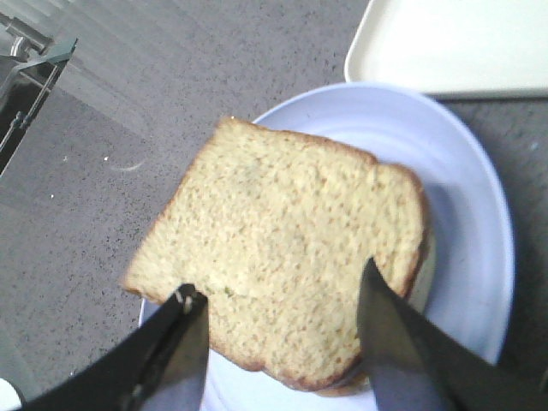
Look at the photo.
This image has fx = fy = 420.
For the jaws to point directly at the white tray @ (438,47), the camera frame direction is up.
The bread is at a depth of 8 inches.
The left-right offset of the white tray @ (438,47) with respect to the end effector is 4 inches to the right.
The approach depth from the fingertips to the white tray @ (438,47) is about 6 inches.
